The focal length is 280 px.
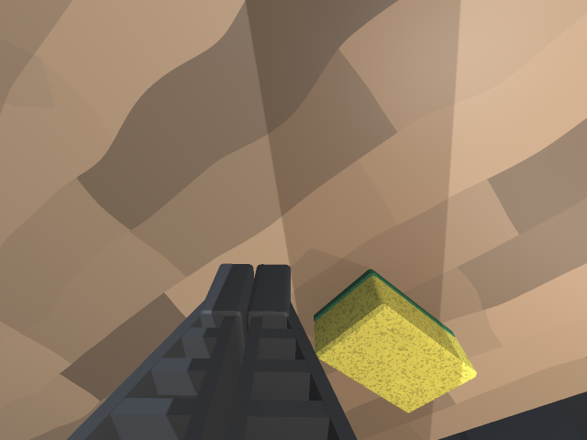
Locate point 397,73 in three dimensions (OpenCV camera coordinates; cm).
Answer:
(4.9, -6.9, 13.0)

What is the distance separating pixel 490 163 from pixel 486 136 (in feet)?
0.05

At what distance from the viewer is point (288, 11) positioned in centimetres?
12.1

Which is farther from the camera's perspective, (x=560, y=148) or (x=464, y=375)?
(x=464, y=375)

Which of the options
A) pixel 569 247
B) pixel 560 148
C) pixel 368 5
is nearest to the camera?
pixel 368 5

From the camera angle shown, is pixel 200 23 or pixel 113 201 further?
pixel 113 201

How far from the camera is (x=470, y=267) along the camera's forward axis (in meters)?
0.18

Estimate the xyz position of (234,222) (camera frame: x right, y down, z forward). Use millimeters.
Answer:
(-36, 1, 168)

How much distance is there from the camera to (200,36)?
0.13 m

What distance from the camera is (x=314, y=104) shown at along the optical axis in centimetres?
13.7

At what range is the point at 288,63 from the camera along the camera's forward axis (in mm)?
130

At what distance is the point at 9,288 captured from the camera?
197 millimetres

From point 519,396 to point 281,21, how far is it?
12.82 inches

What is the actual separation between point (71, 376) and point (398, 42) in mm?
343

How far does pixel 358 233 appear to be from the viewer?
16.8 cm

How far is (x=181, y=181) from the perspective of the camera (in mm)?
157

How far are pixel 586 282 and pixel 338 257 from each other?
0.530 ft

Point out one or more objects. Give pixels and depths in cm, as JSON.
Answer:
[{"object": "sponge", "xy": [390, 344], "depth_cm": 16.1}]
